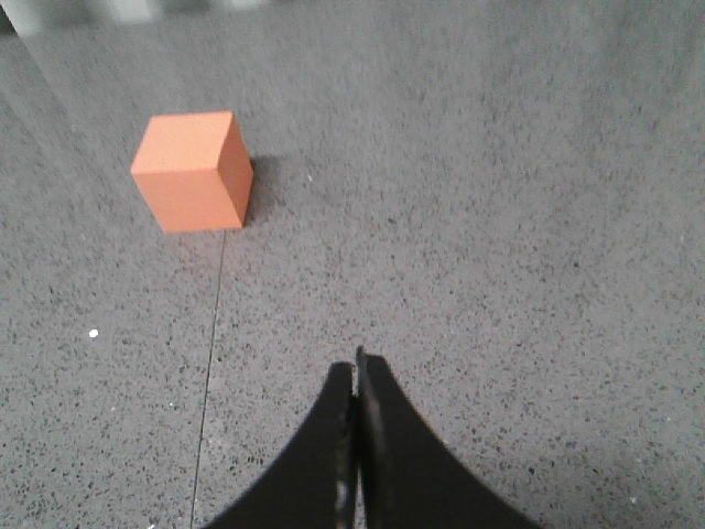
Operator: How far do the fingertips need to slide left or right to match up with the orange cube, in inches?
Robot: Left: 4.3 inches
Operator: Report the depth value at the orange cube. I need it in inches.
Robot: Roughly 14.2 inches
